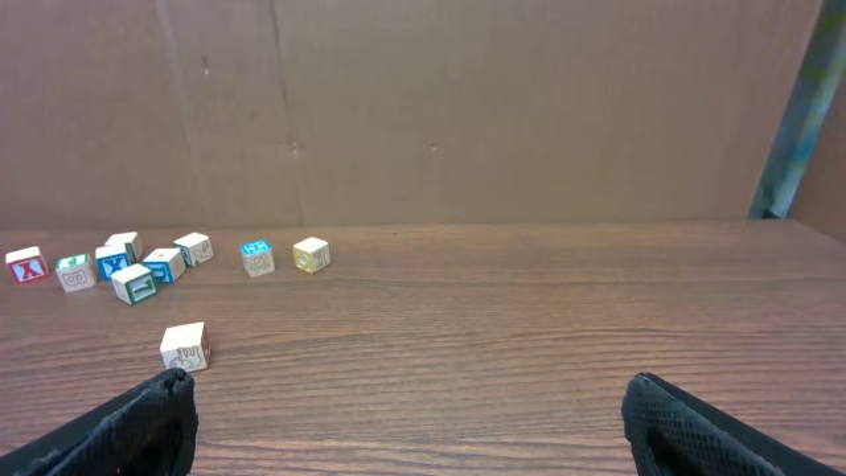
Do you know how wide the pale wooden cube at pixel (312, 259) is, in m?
0.042 metres
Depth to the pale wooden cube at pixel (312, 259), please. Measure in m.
0.505 metres
